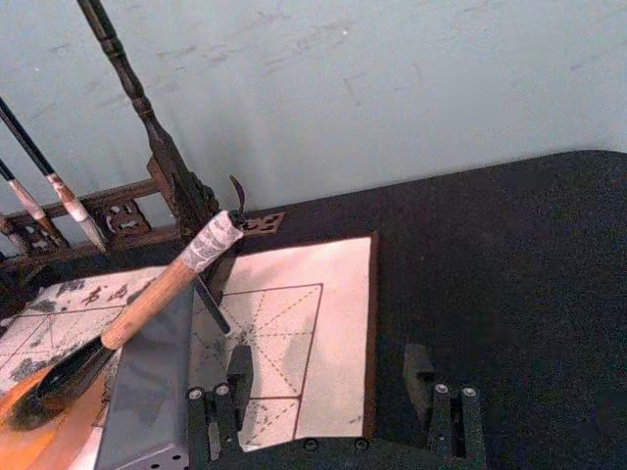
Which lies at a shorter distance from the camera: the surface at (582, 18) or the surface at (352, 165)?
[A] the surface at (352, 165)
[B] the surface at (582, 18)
B
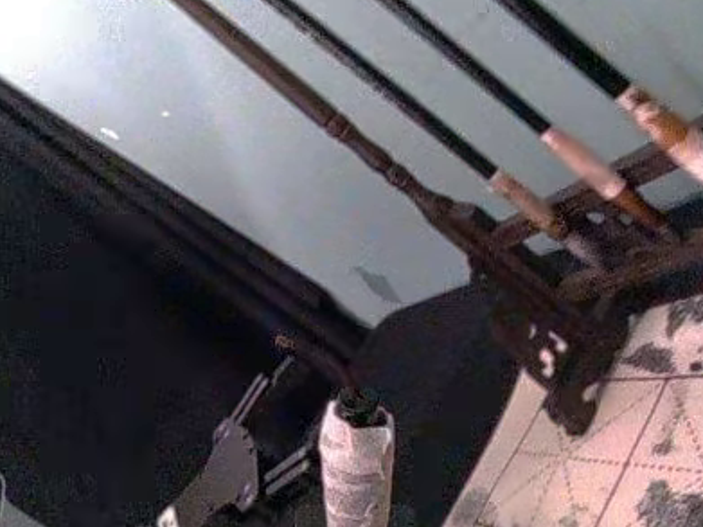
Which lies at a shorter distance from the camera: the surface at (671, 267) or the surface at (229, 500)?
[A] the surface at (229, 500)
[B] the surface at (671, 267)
B
